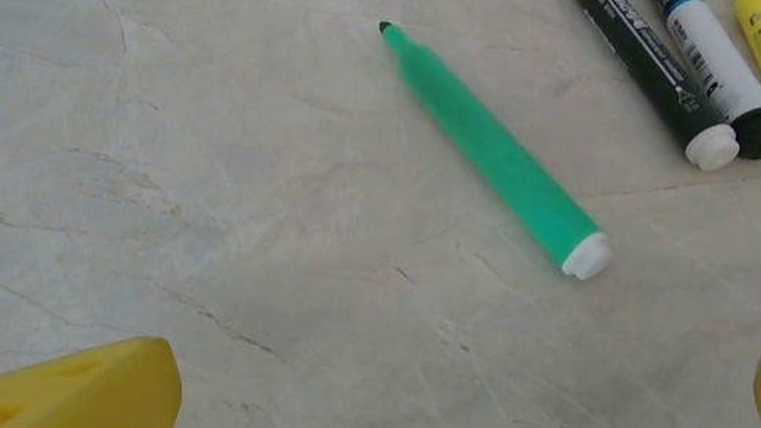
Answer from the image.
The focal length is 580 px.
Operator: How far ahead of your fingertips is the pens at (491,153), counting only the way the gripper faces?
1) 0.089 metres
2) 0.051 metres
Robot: 1)
